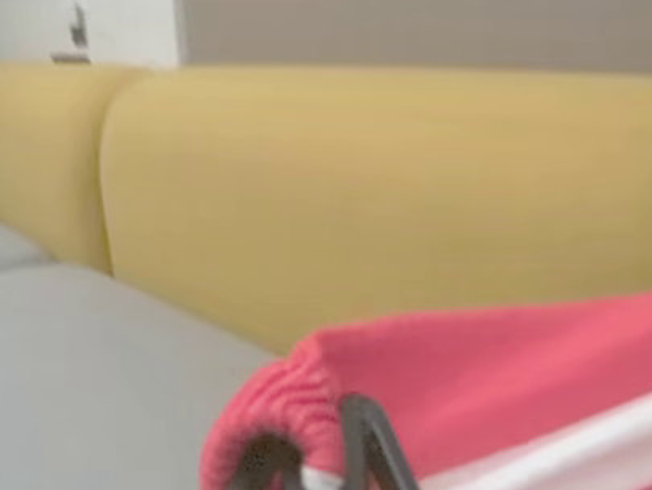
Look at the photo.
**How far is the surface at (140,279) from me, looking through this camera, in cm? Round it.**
140 cm

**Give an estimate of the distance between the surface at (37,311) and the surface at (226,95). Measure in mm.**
415 mm

